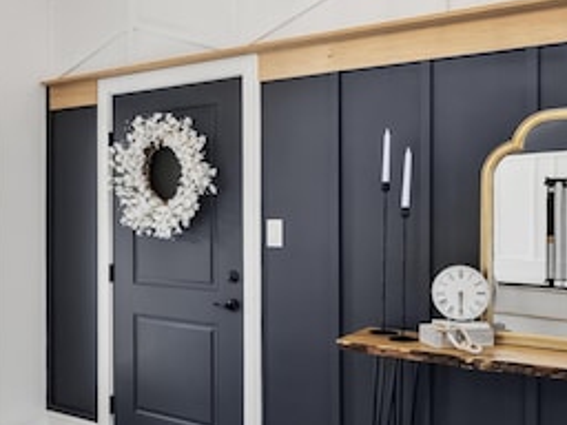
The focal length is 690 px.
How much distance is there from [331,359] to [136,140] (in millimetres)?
1546

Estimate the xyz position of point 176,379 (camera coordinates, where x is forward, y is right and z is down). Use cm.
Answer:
(372, -60, 92)

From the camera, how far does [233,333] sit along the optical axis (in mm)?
3515

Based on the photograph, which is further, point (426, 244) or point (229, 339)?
point (229, 339)

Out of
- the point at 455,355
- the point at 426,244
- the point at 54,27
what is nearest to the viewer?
the point at 455,355

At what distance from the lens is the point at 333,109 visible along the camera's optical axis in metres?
3.22

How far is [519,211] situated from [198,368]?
1.84 m

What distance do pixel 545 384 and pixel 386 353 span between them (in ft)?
2.14

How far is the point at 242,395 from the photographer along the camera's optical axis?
3479mm

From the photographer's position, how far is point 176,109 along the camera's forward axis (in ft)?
12.2

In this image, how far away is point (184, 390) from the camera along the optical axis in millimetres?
3686

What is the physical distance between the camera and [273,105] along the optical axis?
11.1ft

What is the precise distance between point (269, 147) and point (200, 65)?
616mm

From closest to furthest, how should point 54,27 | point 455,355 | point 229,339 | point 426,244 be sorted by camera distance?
point 455,355, point 426,244, point 229,339, point 54,27

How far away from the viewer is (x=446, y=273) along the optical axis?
278 centimetres

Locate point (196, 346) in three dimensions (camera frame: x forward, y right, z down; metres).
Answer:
(3.65, -0.48, 0.72)

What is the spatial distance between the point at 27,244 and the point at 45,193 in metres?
0.35

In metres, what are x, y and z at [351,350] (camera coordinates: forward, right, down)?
(2.97, 0.28, 0.60)

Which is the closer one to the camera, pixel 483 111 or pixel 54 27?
pixel 483 111

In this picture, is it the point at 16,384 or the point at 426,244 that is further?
the point at 16,384

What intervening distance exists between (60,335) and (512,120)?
2.95 m

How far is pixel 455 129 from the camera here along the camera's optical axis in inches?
115

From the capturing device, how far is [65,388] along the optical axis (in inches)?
165
